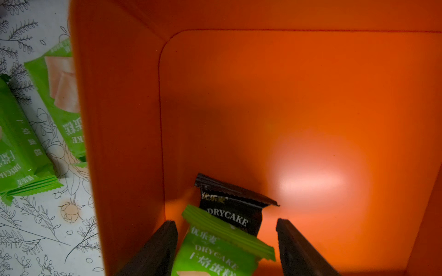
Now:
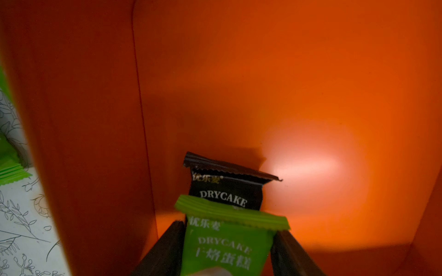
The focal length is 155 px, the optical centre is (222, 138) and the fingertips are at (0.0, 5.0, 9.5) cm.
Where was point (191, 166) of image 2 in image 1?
[201, 186]
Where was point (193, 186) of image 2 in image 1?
[202, 203]
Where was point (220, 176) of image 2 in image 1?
[225, 197]
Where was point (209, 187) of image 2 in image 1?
[215, 206]
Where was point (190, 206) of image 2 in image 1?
[194, 217]
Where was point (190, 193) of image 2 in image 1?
[200, 207]
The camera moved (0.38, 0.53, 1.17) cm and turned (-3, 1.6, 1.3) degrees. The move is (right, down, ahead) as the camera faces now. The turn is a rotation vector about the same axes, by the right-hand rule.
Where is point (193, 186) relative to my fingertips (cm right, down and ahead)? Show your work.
Match in image 1: (202, 203)
Lens distortion: small
Corrected for the turn = (202, 203) rotated by (3, -1.6, -1.3) degrees = (199, 194)
Disparity in y = 194 - 186 = 8 px, too small to triangulate
Depth by eye ≈ 8.6 cm
Right of the camera ≈ -1.6 cm
Down from the camera ≈ 2.5 cm
From the fingertips = (right, down, depth) - fingertips = (-1.6, 2.5, 8.6) - (0.0, 5.0, 9.5) = (-1.6, -2.5, -0.9) cm
Is that point where the fingertips would close? no
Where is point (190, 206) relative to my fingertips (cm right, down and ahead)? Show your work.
Match in image 1: (194, 217)
Lens distortion: small
Corrected for the turn = (194, 217) rotated by (3, -1.6, -1.3) degrees = (192, 208)
Disparity in x = 192 - 190 = 2 px, too small to triangulate
Depth by eye ≈ 7.5 cm
Right of the camera ≈ -1.6 cm
Down from the camera ≈ 3.1 cm
From the fingertips = (right, down, depth) - fingertips = (-1.6, 3.1, 7.5) - (0.0, 5.0, 9.5) = (-1.6, -1.9, -2.0) cm
Is that point where the fingertips would close? no
